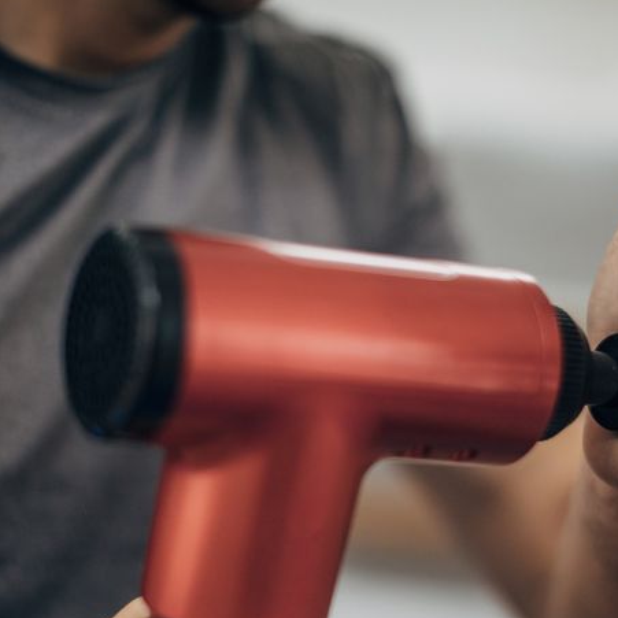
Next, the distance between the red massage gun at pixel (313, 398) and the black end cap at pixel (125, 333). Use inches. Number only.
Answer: 2.3
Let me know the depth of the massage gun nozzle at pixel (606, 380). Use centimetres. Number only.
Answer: 51.9
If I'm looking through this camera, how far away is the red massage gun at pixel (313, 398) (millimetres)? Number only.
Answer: 467
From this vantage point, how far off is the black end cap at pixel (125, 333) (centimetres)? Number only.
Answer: 44.7
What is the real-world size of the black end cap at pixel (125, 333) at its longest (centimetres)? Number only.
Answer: 5.8
